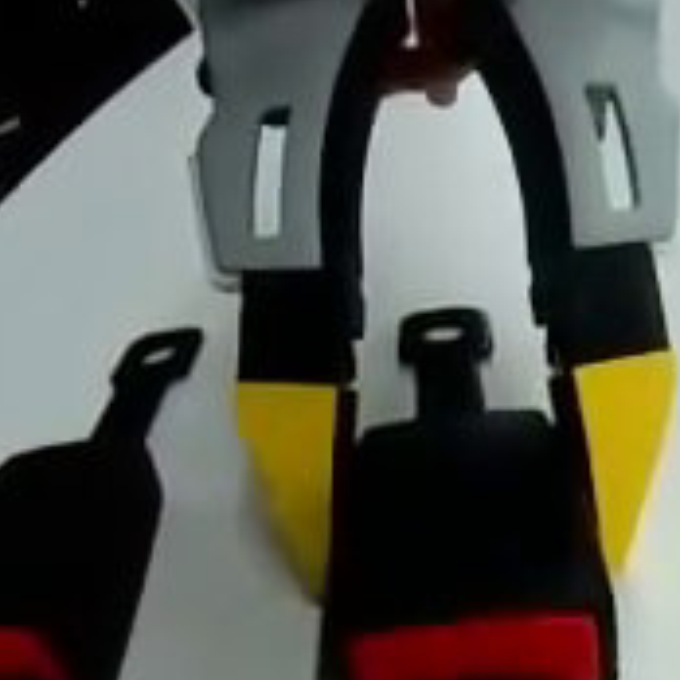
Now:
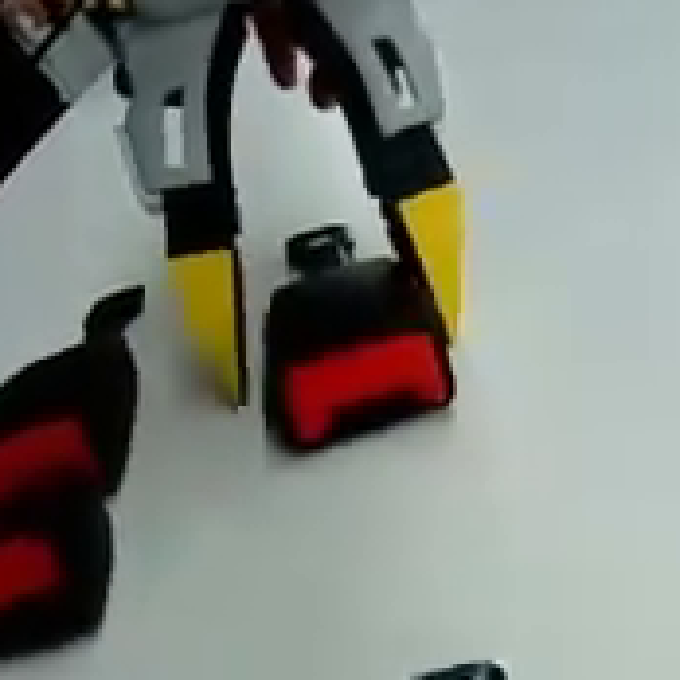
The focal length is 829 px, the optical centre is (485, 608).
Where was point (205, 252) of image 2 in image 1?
[295, 383]
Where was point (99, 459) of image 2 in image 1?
[77, 667]
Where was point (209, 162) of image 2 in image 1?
[319, 234]
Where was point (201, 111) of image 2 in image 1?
[315, 152]
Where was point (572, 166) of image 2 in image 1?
out of view
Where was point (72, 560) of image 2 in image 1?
out of view
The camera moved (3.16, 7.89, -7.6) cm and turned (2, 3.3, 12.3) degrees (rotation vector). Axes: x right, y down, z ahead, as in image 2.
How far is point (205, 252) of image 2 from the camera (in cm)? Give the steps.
Match in image 1: (295, 383)
Lens distortion: too large to triangulate
Depth by eye ~ 22.5 cm
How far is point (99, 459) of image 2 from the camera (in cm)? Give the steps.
Match in image 1: (77, 667)
Lens distortion: too large to triangulate
Depth by eye ~ 22.5 cm
